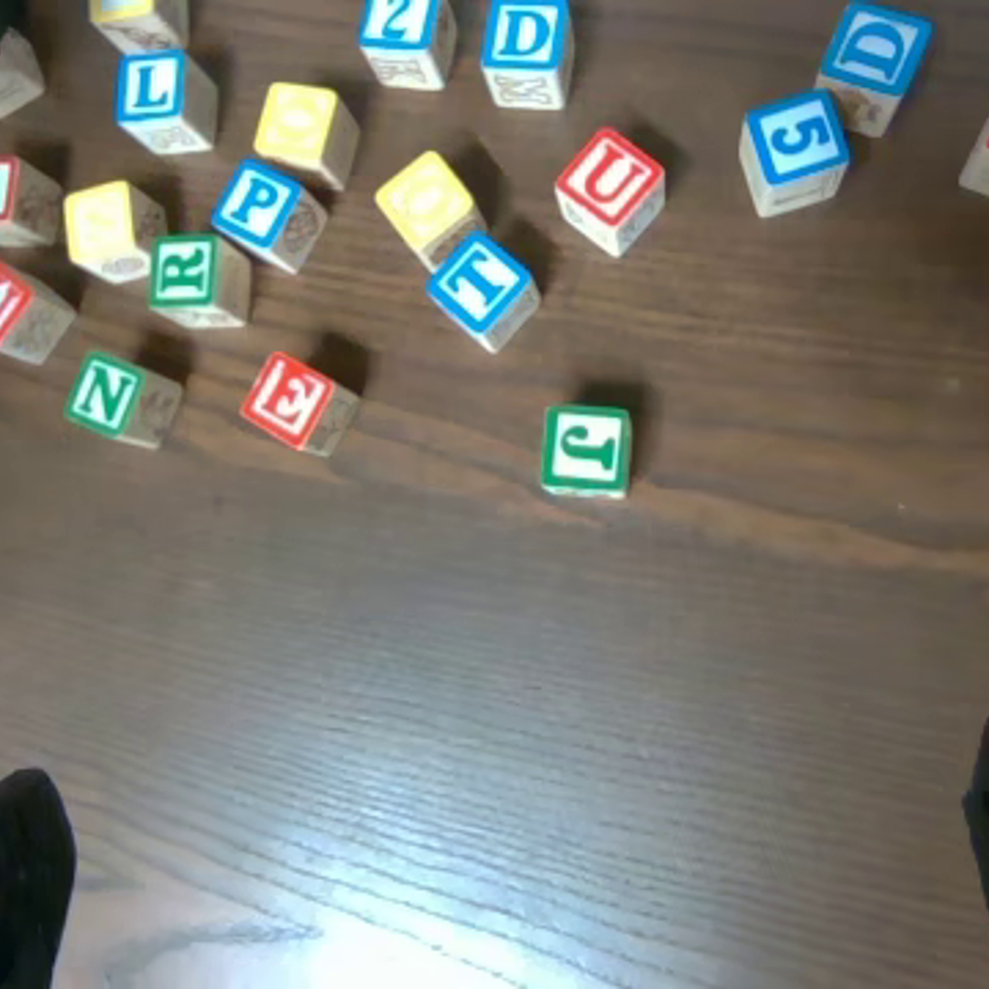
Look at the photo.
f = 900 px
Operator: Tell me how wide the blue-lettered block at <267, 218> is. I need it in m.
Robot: ~0.040 m
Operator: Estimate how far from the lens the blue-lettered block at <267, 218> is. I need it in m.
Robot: ~0.354 m
